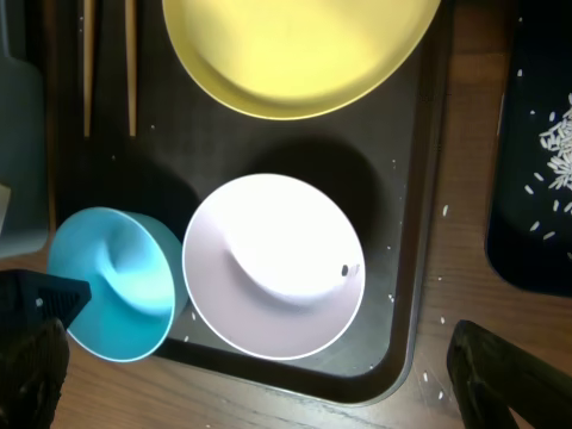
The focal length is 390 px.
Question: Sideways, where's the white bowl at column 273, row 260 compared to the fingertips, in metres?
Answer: right by 0.014

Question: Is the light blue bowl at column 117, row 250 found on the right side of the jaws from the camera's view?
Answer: no

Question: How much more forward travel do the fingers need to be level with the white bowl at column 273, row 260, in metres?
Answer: 0.176

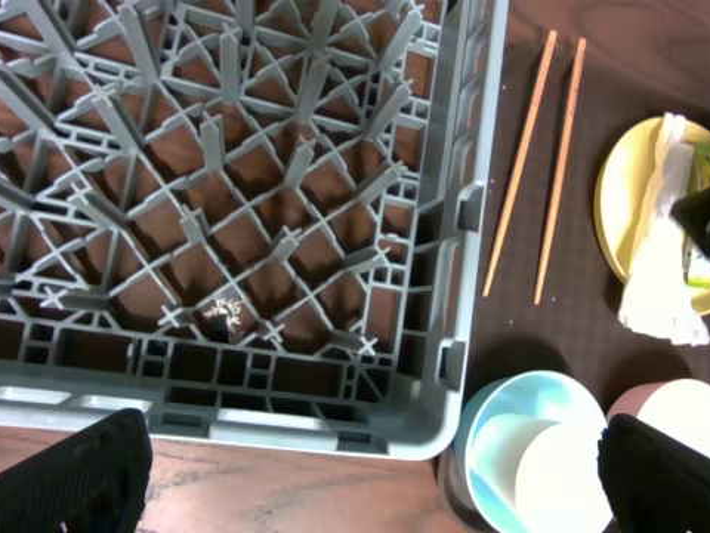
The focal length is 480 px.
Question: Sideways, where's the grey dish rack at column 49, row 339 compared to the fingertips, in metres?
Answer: left by 0.202

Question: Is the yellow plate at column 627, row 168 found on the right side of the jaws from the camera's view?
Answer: yes

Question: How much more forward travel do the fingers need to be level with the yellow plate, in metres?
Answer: 0.365

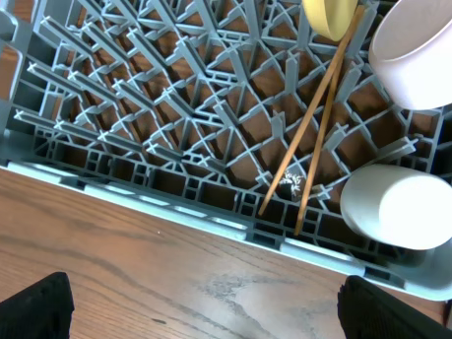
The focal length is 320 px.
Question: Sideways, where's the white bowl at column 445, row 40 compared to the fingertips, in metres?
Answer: right by 0.168

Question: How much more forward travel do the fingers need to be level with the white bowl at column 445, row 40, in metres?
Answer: 0.171

